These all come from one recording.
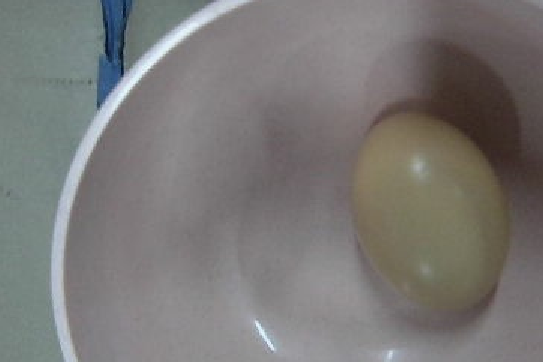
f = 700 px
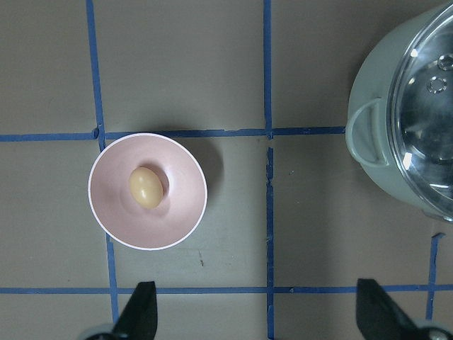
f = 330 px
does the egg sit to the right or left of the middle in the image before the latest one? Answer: Right
